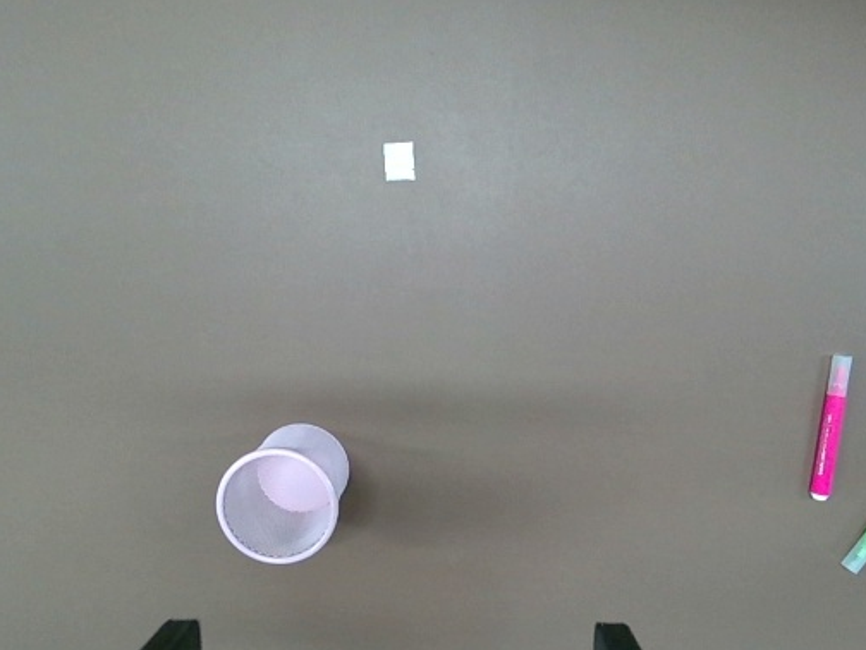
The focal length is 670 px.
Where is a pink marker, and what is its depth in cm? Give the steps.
Location: (832, 422)
Opposite edges: (819, 500), (842, 355)
Span in pixels = sqrt((842 - 819)^2 + (500 - 355)^2) = 147 px
Physical span: about 13.1 cm
Distance from the camera = focal length * physical span / span in pixels = 670 * 13.1 / 147 = 59.7 cm
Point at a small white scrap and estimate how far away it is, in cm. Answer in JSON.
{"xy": [396, 153], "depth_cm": 54.4}
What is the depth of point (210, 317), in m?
0.567
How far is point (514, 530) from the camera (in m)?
0.608
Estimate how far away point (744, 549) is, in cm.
61.5
